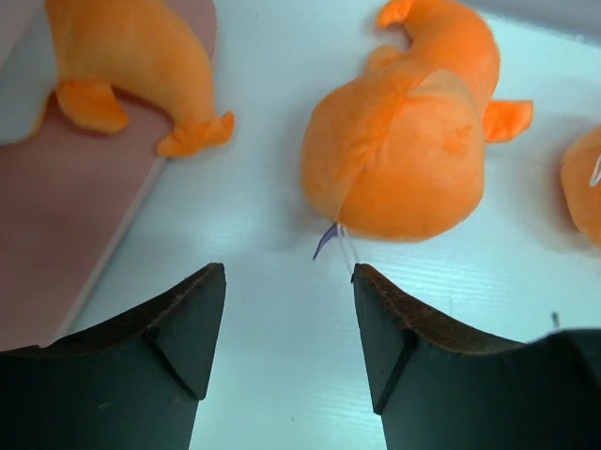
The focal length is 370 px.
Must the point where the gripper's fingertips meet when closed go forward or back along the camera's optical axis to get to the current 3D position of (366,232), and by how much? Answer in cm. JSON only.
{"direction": "forward", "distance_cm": 8.0}

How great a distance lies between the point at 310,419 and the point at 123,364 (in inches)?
9.74

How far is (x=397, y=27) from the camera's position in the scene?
1.002ft

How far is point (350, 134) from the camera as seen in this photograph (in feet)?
0.69

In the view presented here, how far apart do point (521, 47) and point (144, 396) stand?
0.38m

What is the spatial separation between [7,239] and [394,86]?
0.26m

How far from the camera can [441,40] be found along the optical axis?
0.810 feet

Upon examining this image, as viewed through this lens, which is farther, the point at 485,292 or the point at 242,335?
the point at 485,292

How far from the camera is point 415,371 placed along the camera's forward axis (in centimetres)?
7.2

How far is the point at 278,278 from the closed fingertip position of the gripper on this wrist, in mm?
137

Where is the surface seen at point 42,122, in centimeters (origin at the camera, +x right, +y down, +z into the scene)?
(-17.4, -7.2, 24.2)

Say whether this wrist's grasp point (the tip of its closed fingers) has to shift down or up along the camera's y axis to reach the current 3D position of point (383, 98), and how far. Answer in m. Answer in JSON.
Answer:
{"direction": "up", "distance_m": 0.091}

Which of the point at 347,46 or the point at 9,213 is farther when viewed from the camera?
the point at 347,46

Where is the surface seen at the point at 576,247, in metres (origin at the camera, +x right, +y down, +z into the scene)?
(0.236, 0.015, 0.314)

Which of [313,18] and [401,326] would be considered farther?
[313,18]

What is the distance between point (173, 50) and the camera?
208 millimetres

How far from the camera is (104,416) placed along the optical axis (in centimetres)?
6.4

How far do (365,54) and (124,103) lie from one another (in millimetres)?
191

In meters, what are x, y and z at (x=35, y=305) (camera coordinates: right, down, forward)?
(-0.177, 0.049, 0.239)

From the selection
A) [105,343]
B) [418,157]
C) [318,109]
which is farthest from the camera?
[318,109]

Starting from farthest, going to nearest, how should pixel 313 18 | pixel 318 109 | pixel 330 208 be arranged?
1. pixel 313 18
2. pixel 318 109
3. pixel 330 208

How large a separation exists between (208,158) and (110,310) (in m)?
0.14

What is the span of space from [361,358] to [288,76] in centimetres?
23.2

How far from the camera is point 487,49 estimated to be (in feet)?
0.81

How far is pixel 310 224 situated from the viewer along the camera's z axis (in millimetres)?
289

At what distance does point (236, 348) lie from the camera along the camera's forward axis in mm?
277

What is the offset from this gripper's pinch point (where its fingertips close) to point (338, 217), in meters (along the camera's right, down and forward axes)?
(0.028, -0.024, 0.078)
